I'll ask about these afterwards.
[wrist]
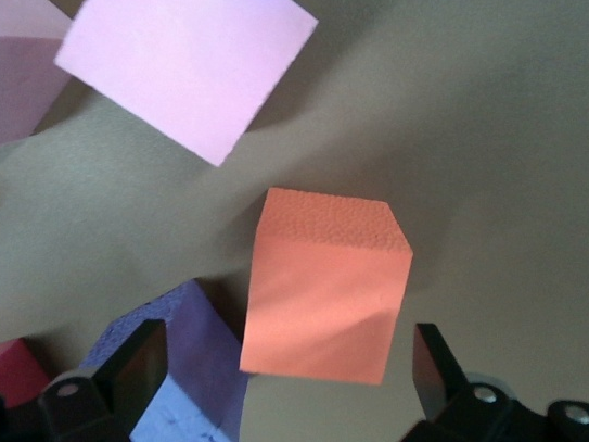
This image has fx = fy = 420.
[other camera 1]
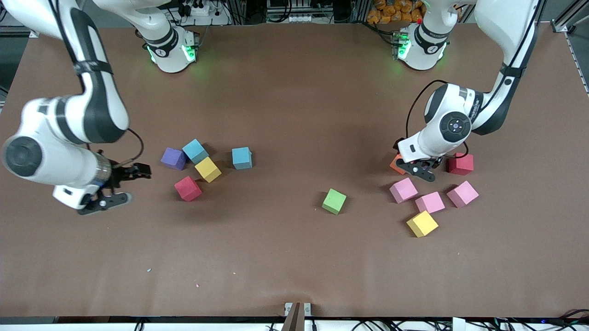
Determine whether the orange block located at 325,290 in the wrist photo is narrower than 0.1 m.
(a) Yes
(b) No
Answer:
(a)
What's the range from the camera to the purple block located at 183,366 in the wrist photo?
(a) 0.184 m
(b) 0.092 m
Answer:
(a)
